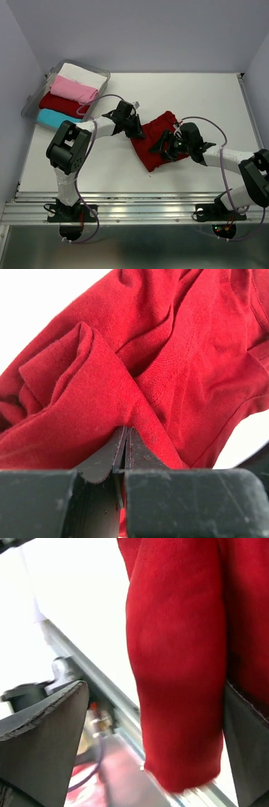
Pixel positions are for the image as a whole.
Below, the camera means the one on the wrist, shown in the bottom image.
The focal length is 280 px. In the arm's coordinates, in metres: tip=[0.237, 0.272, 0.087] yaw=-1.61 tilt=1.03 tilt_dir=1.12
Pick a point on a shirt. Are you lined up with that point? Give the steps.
Shirt: pixel (178, 647)
Spot straight below the gripper: (152, 685)
Gap right in the image ≈ 0.013 m
Gap up in the image ≈ 0.027 m
Image right, in the arm's axes = (cos(yaw), sin(yaw)) = (cos(-1.61), sin(-1.61)) = (-0.039, -0.999)
Image up, in the arm's axes = (-sin(yaw), cos(yaw)) = (0.999, -0.039)
Move = gap right × image right + gap up × image up = 0.013 × (-0.039, -0.999) + 0.027 × (0.999, -0.039) = (0.026, -0.014) m
Goal = tip + move = (0.237, 0.272) + (0.026, -0.014) = (0.263, 0.258) m
Distance to move = √(0.026² + (-0.014)²) = 0.030 m
Lined up (within 0.02 m)? 0.030 ≥ 0.02, so no
